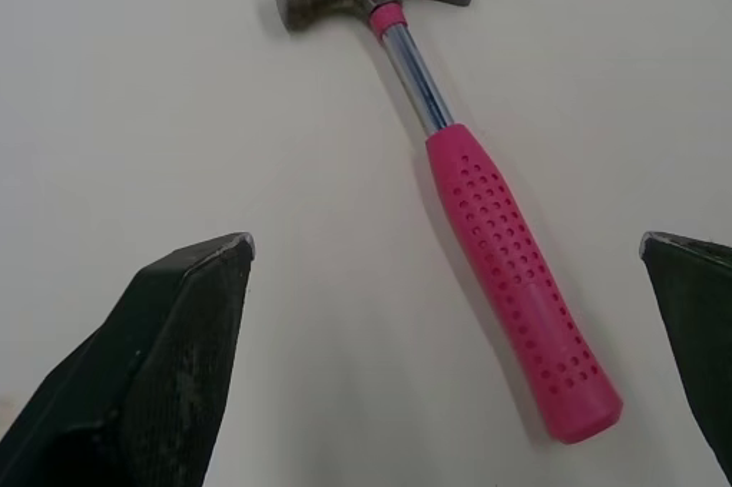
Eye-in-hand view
[INFO] approx. length of the handle at <579, 403>: 0.101 m.
[INFO] the handle at <579, 403> physical width: 0.020 m.
